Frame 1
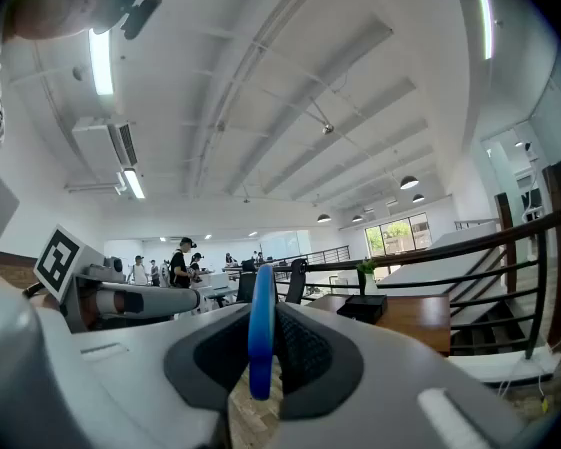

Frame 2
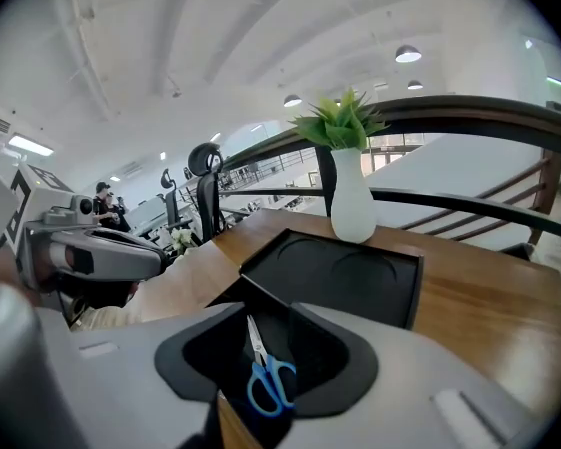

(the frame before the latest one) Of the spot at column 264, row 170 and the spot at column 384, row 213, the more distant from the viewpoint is the spot at column 384, row 213.
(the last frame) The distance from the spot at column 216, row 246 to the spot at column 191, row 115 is 16ft.
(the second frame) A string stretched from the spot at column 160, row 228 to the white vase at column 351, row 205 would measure 7ft.
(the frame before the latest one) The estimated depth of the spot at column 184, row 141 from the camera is 8ft.
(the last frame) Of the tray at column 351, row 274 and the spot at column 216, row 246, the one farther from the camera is the spot at column 216, row 246.
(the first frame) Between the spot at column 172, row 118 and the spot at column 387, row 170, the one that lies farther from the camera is the spot at column 387, row 170.
